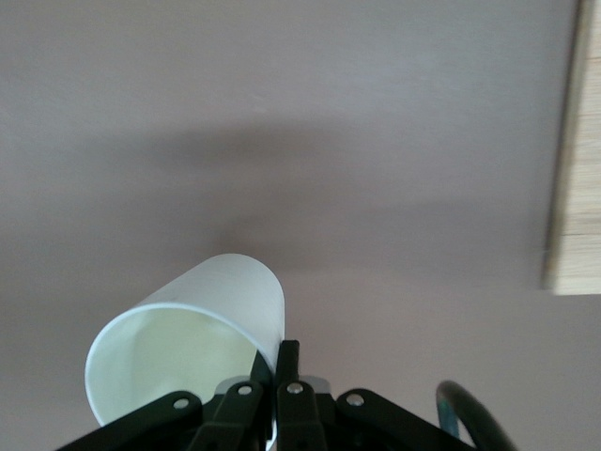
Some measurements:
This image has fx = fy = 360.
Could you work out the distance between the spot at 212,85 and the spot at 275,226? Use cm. That's roughly 12.4 centimeters.
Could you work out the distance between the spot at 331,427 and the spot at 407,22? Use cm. That's roughly 26.9 centimeters.
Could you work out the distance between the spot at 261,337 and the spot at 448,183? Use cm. That's roughly 22.2 centimeters.
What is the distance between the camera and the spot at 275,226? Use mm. About 313 millimeters from the camera.
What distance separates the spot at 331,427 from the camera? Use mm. Its depth is about 106 millimeters.
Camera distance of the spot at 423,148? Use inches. Depth: 11.3 inches.
